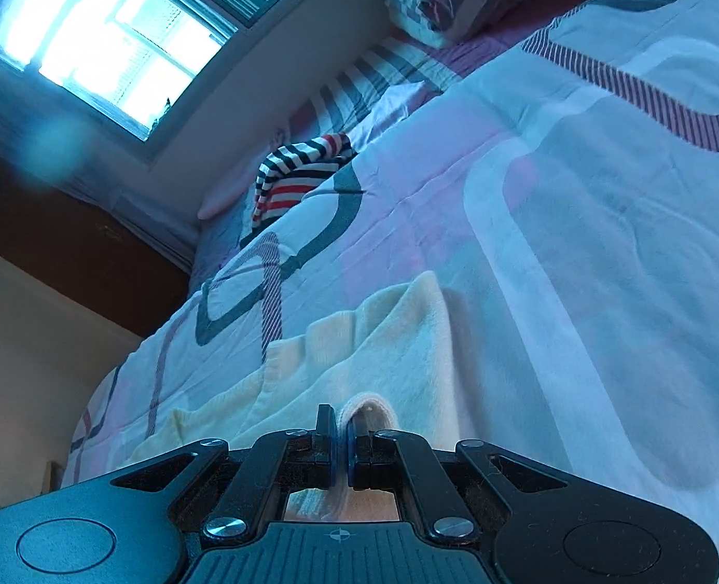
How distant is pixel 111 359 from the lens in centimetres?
230.6

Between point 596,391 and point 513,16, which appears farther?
point 513,16

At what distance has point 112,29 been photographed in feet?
4.46

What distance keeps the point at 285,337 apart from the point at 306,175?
587mm

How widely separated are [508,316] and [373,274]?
0.11 metres

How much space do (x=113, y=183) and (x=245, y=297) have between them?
1.84 meters

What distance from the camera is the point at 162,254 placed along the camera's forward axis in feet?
6.68

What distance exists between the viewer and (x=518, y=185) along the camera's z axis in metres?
0.21

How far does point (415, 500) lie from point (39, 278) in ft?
9.78

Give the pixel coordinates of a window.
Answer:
(97, 41)

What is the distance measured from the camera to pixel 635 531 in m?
0.04

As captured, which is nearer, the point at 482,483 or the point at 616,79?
the point at 482,483

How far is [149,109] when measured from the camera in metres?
1.76

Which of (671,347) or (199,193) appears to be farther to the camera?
(199,193)

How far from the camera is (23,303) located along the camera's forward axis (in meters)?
1.89

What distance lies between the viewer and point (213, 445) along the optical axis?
8.1 centimetres

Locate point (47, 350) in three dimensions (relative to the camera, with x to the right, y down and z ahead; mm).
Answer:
(-2050, 342, 1926)

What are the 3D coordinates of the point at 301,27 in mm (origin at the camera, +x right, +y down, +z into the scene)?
(-241, -1193, 1433)
